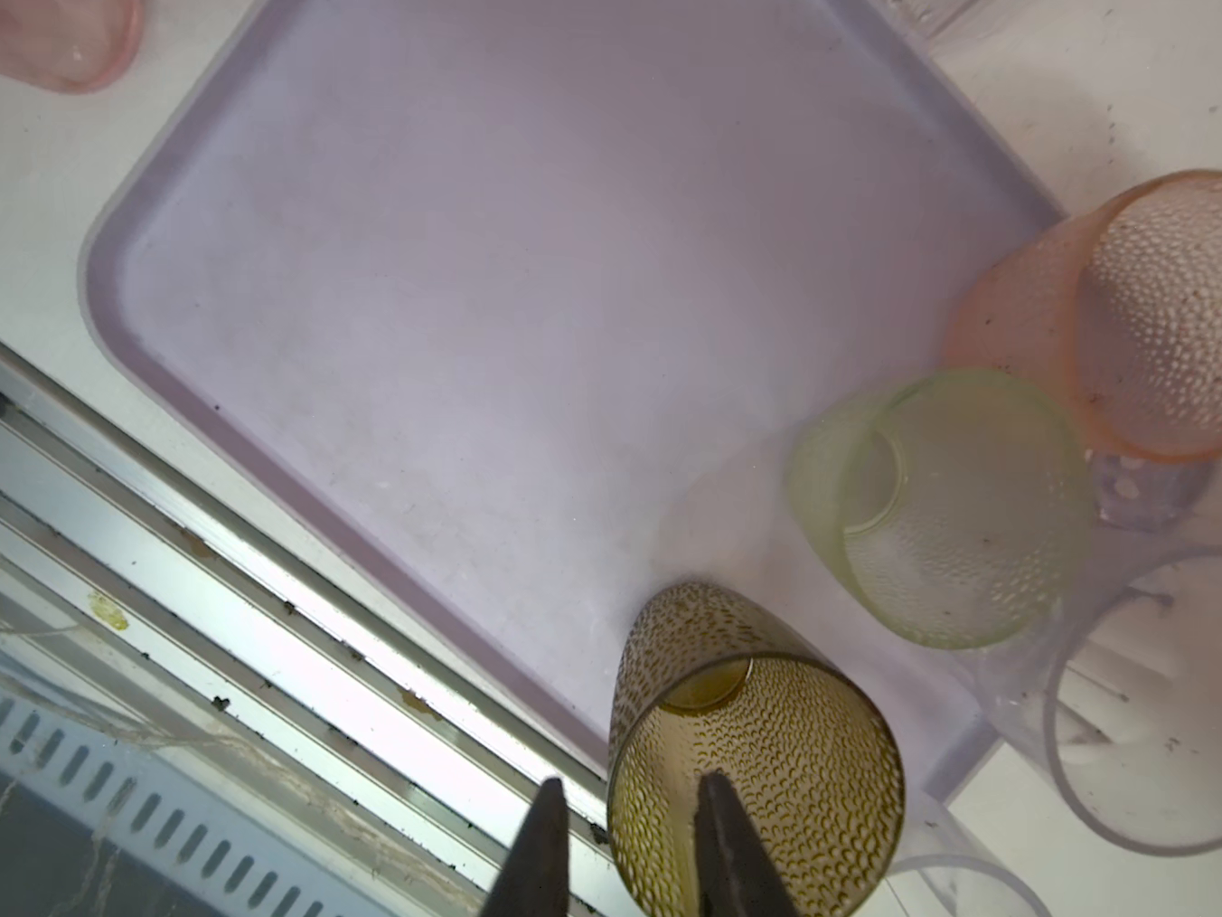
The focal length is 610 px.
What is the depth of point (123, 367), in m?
0.21
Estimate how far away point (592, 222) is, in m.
0.23
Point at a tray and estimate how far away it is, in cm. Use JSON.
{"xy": [565, 195], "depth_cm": 22.8}
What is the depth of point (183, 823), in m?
0.24
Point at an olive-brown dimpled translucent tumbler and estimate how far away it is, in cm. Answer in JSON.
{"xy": [734, 700], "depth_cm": 24.0}
